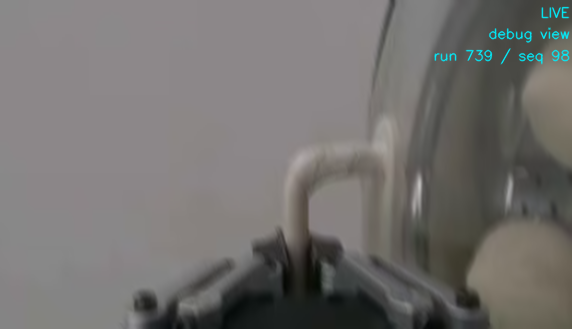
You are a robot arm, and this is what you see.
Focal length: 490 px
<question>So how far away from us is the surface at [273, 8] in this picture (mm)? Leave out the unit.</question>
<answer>464</answer>
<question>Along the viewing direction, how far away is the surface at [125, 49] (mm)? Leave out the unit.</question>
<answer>447</answer>
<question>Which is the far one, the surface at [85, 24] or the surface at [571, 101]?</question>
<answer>surface at [85, 24]</answer>
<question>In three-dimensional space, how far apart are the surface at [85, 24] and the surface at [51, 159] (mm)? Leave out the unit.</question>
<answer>130</answer>
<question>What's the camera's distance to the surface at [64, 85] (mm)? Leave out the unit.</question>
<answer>441</answer>
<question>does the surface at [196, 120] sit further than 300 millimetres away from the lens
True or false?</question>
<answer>True.</answer>
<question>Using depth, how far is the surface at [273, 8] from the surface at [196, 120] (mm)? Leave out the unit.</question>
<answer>132</answer>
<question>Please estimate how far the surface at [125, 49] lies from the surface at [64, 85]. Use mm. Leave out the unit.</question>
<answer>65</answer>
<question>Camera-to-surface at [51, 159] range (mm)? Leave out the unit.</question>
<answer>442</answer>
